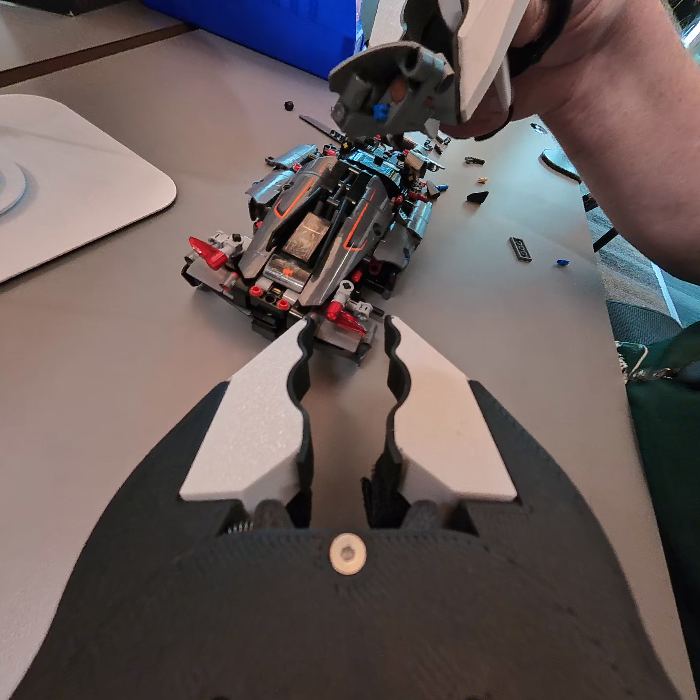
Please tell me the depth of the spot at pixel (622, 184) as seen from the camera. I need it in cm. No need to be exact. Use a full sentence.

The depth of the spot at pixel (622, 184) is 25 cm.

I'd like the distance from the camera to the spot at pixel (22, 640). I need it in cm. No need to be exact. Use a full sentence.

The spot at pixel (22, 640) lies at roughly 11 cm from the camera.

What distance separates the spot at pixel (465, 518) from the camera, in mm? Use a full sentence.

From the viewpoint of this photo, the spot at pixel (465, 518) is 59 mm away.

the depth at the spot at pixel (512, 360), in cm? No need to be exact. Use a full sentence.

Looking through the camera, the spot at pixel (512, 360) is about 24 cm away.

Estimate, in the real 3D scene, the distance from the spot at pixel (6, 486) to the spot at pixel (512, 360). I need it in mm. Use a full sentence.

The distance of the spot at pixel (6, 486) from the spot at pixel (512, 360) is about 301 mm.

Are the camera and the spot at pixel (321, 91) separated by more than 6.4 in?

yes

